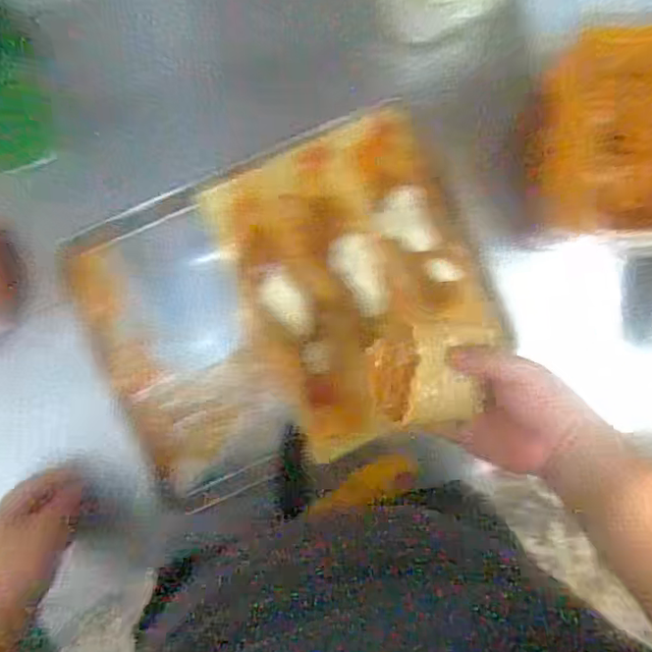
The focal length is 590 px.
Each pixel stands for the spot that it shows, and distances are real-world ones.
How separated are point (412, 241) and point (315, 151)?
13.3 centimetres

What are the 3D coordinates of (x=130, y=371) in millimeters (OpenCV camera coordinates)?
(-192, 45, 574)

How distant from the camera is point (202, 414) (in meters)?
0.582

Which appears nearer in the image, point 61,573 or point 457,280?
point 61,573

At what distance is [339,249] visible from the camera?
581 millimetres

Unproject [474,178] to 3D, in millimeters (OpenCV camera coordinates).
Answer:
(161, -160, 637)

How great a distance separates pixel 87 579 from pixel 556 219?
0.549 metres

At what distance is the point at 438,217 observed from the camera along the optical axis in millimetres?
596

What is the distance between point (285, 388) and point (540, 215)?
1.022 ft

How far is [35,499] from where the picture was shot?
499 millimetres

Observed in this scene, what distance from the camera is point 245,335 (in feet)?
1.939

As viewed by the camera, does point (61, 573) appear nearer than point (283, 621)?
No

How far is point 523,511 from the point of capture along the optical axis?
620 mm

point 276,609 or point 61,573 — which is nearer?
point 276,609

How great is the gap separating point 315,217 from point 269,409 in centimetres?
19.9

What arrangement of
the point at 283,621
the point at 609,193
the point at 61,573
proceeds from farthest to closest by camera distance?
the point at 609,193 > the point at 61,573 > the point at 283,621

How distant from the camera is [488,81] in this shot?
638 millimetres

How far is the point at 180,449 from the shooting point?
570mm

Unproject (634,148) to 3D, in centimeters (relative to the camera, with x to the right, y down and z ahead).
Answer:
(28.4, -16.3, 54.2)

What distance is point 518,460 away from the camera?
450 millimetres

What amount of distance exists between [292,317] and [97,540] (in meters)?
0.269

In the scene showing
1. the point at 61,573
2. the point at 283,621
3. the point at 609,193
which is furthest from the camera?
the point at 609,193

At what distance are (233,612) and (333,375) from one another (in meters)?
0.260
